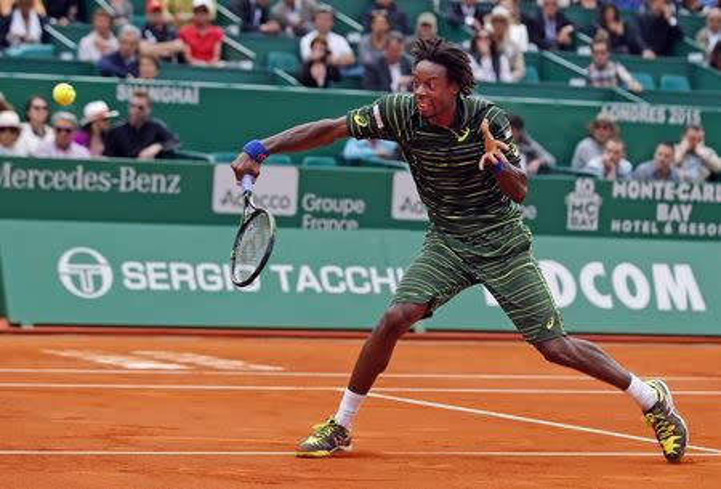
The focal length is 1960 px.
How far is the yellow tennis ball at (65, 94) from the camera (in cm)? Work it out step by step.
Edges: (52, 94), (76, 94)
True size ≈ 20.9 cm
Apparent size = 76 - 52 = 24 px
Distance = focal length * true size / apparent size = 1960 * 20.9 / 24 = 1706.8 cm
